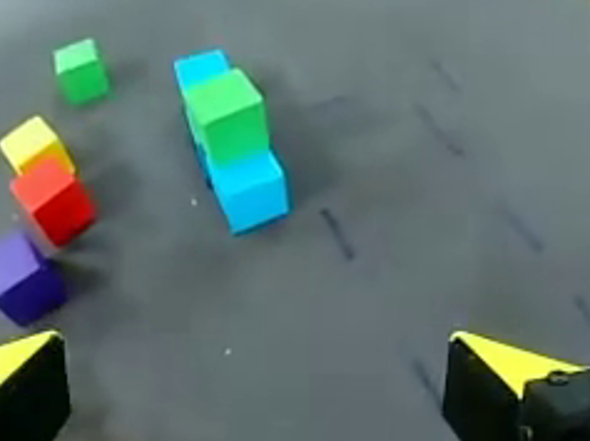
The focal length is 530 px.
What's the distance to the green cube located at (x=227, y=123) from the camera position?
23.4 cm
Set the gripper width for the green cube located at (x=227, y=123): how wide is it?
3.2 cm
So how far away from us is the purple cube located at (x=23, y=285) in this picture?
21.7 cm
how far between the green cube located at (x=227, y=123) and the red cube located at (x=46, y=188)
10.3 cm
